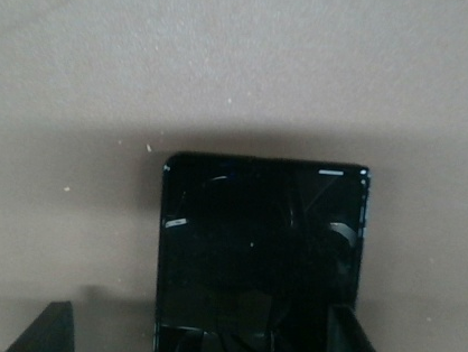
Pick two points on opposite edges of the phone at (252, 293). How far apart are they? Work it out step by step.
Actual span ≈ 6.8 cm
Endpoints: (157, 287), (355, 301)
Span in pixels = √((355 − 157)² + (301 − 287)²) = 198 px
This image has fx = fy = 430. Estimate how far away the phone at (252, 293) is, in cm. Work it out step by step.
Distance = focal length × actual span ÷ span in pixels = 430 × 6.8 ÷ 198 = 14.8 cm
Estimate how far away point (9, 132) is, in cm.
15.7
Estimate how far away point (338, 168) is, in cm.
14.4
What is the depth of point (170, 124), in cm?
15.6
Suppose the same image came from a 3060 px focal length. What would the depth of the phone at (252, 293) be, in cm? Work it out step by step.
Distance = focal length × actual span ÷ span in pixels = 3060 × 6.8 ÷ 198 = 105.1 cm
